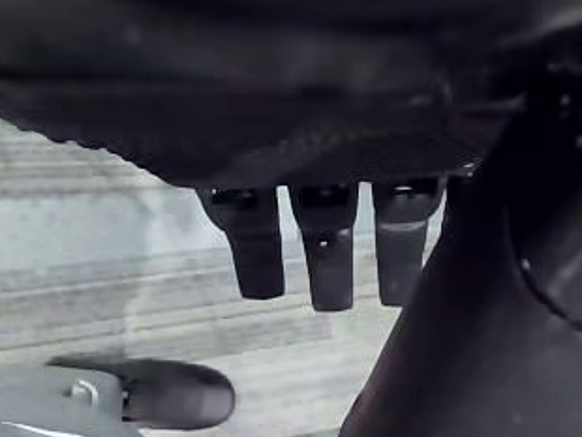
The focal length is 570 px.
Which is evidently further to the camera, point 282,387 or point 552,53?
point 282,387

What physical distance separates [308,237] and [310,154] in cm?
7.8

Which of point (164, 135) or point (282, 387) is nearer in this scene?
point (164, 135)

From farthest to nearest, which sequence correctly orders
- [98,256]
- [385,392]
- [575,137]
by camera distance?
[98,256] > [385,392] > [575,137]

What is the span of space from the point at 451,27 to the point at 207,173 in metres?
0.050

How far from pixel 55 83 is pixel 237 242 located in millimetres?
99

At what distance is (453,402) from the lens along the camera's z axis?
5.8cm

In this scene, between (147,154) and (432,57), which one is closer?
(432,57)

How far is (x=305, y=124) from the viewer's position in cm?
7.6

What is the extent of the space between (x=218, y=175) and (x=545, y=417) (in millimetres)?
61

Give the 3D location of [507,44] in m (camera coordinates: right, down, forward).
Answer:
(0.020, -0.016, 0.053)

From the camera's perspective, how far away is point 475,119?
0.070m

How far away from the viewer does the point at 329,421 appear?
62.4 cm

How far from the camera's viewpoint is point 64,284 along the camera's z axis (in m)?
0.612

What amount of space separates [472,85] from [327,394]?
0.605 meters

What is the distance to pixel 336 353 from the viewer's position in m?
0.632

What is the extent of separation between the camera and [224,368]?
61.7cm

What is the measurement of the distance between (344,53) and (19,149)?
620 mm

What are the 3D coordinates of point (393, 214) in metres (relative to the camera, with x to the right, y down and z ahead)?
(0.026, -0.001, 0.146)

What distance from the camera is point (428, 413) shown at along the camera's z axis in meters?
0.061

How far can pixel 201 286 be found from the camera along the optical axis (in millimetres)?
623

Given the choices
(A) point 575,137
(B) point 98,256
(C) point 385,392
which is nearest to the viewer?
(A) point 575,137

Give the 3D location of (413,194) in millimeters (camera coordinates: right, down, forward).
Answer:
(29, -6, 136)
